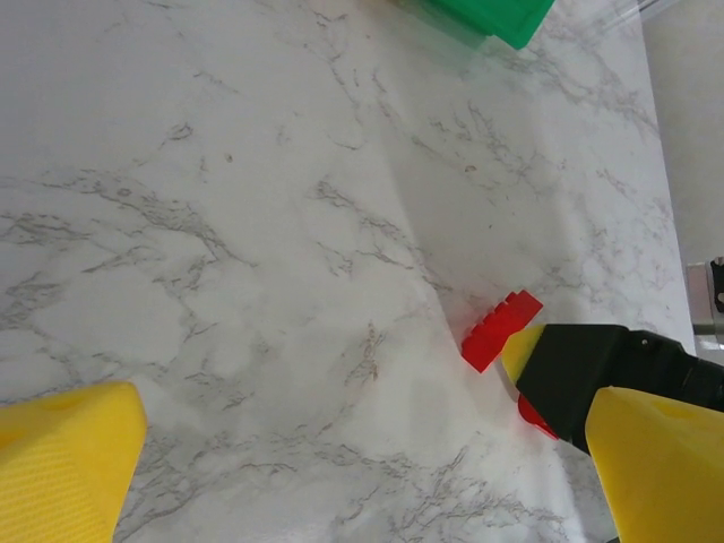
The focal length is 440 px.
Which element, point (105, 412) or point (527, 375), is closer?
point (105, 412)

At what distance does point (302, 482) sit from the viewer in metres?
0.23

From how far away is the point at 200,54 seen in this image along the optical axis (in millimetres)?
242

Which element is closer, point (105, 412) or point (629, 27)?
point (105, 412)

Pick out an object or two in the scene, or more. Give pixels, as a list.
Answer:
- red brick (499, 332)

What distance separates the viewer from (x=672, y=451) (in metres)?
0.07

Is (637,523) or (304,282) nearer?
(637,523)

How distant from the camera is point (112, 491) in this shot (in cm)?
8.5

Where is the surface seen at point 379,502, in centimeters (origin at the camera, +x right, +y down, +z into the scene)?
(1.1, 13.6, 25.6)

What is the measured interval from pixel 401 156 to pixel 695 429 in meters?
0.27

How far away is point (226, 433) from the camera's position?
0.703ft

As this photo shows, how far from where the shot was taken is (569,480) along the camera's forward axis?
0.36 meters

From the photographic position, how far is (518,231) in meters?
0.38

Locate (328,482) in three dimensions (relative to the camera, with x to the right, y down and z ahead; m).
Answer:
(-0.017, 0.116, 0.240)

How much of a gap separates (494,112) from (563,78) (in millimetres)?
156

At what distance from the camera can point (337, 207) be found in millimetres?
277

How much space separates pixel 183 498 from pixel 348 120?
0.774 ft

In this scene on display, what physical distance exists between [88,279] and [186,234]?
0.05 metres
